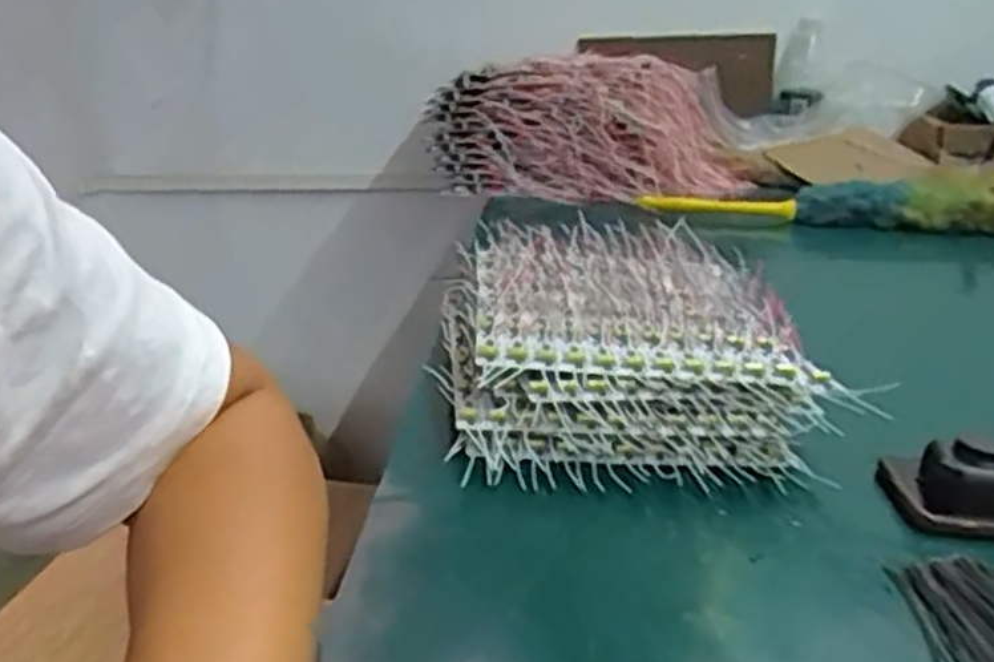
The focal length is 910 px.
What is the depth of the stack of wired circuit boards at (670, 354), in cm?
67.0
